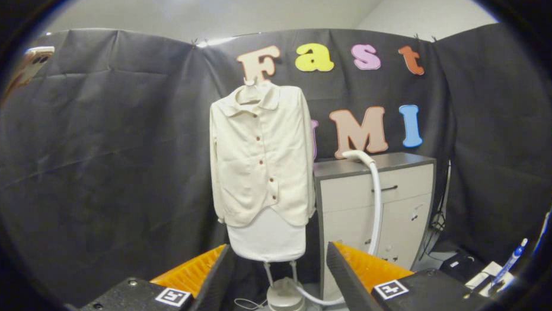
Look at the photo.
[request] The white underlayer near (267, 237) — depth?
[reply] 74.3 cm
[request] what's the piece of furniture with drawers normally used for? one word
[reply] Storage
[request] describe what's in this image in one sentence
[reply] A cream button-up shirt hangs on a white stand in front of black curtains with colorful letters on them, next to a grey cabinet with a white hose by it, with two gripper jaws at the bottom of the view.
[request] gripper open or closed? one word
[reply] Open
